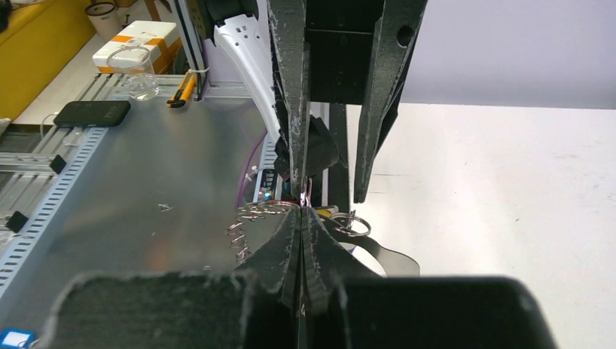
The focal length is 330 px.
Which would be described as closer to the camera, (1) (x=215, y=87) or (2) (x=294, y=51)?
(2) (x=294, y=51)

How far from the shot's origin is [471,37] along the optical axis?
65.5cm

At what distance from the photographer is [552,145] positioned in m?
0.636

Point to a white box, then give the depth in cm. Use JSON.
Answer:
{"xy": [135, 44], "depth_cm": 116.2}

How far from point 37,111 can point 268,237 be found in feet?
7.093

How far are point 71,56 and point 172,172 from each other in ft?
7.602

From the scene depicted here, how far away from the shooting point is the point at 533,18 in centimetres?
62.1

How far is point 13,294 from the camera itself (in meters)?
0.462

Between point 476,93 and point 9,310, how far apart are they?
94.1 cm

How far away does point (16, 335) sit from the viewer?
422 millimetres

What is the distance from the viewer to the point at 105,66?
1.137m

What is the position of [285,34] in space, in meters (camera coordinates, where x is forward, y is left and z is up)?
(0.158, 0.011, 0.068)

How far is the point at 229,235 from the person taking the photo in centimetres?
51.8

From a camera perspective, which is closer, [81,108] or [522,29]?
[522,29]

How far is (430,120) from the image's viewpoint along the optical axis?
0.688 meters

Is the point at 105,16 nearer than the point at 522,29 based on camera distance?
No

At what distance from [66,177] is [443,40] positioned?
0.783m

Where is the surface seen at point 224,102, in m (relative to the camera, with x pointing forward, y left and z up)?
(0.735, 0.189, 0.164)

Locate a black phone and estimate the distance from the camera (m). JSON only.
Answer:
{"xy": [90, 114], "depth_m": 0.696}
